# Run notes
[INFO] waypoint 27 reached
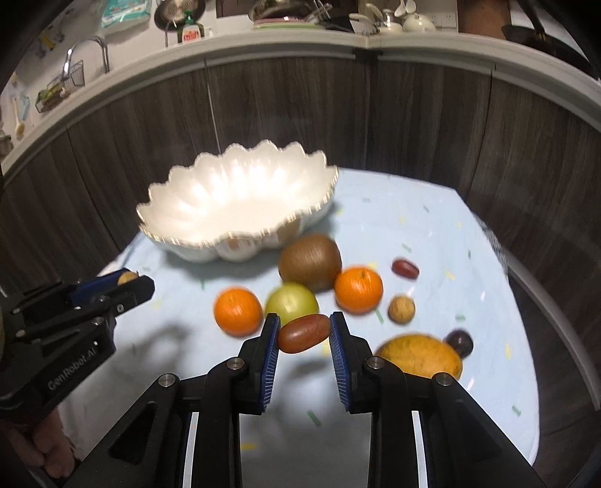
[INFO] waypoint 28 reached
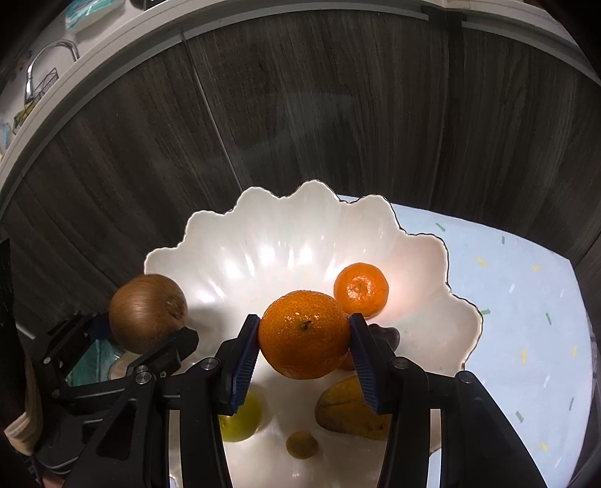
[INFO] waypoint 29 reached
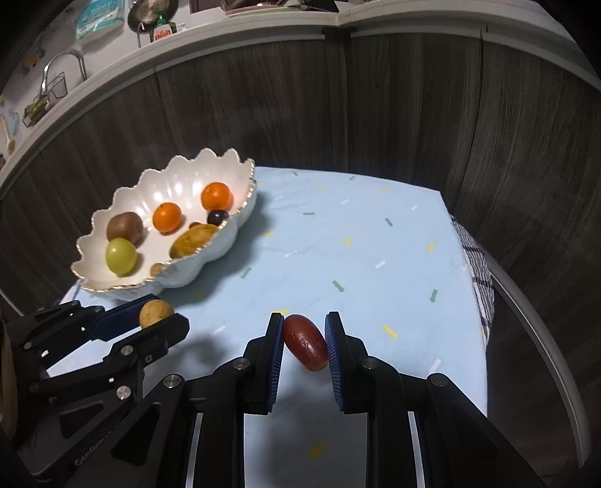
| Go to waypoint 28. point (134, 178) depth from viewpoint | 291 mm |
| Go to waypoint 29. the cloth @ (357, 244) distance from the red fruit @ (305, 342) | 168 mm |
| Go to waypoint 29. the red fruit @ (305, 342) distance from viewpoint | 110 mm |
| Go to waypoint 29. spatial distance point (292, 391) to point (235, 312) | 95 mm |
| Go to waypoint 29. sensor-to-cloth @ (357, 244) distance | 256 mm |
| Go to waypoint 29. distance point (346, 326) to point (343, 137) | 564 mm |
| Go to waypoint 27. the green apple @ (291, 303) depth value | 182 mm |
